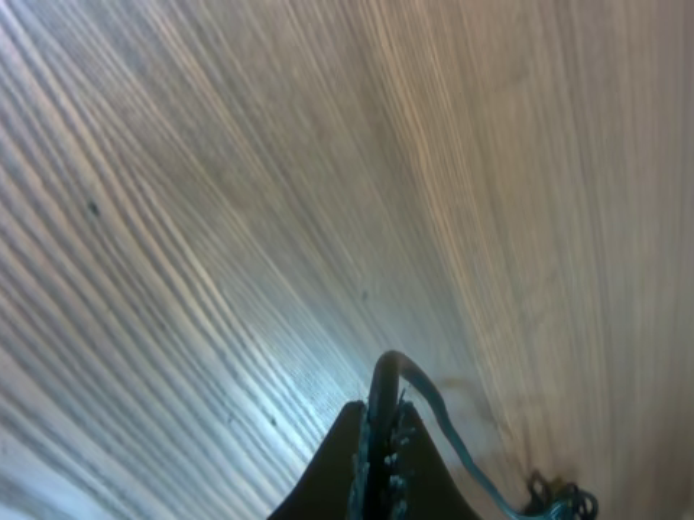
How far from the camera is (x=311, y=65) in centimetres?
21.1

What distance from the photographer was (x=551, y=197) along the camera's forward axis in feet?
1.094

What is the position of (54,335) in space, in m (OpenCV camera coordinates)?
(-0.118, 0.031, 0.197)

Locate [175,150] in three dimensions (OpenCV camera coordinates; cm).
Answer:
(-6.9, -4.4, 19.5)

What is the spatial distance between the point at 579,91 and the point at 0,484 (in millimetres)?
384

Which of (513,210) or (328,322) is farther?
(513,210)

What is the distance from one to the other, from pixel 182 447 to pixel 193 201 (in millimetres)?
129

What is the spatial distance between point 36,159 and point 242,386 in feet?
0.458

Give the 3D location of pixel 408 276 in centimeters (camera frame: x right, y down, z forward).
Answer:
(3.8, 1.0, 28.6)

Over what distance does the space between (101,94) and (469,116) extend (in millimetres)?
185

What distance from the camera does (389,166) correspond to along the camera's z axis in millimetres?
251

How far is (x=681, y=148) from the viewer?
16.12 inches

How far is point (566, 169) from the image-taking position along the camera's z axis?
33.0 cm

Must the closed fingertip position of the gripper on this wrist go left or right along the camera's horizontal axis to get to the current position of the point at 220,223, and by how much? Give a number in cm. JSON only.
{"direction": "left", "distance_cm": 6.3}

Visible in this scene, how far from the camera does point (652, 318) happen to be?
19.83 inches

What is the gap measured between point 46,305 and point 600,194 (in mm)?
373

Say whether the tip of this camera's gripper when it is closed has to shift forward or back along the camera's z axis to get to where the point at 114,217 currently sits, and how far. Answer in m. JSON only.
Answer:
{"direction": "forward", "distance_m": 0.098}

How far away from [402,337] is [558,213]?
6.17 inches

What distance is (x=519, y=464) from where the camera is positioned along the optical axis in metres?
0.452

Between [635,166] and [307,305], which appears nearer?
[307,305]

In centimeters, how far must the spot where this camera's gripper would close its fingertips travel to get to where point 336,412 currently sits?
20.9

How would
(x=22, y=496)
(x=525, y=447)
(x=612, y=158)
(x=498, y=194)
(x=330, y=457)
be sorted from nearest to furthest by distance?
1. (x=330, y=457)
2. (x=22, y=496)
3. (x=498, y=194)
4. (x=612, y=158)
5. (x=525, y=447)

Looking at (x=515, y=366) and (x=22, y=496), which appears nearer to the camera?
(x=22, y=496)

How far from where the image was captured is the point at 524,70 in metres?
0.276

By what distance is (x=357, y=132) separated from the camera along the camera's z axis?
234 millimetres

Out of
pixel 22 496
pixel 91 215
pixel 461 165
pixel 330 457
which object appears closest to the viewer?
pixel 330 457

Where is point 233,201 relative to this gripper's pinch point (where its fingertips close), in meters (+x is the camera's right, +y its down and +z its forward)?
(-0.057, -0.060, 0.120)
